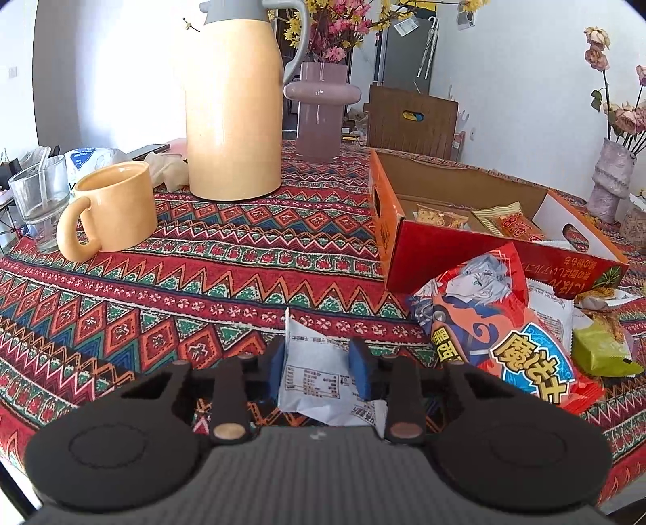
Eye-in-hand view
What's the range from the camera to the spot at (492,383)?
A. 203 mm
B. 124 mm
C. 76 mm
C
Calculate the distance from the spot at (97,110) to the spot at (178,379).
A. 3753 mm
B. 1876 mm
A
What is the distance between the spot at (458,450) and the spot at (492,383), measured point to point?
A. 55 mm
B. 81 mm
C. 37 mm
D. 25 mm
C
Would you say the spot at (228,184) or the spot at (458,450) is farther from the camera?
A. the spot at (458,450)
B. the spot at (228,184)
B
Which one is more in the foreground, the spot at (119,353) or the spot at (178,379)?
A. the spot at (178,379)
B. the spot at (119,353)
A
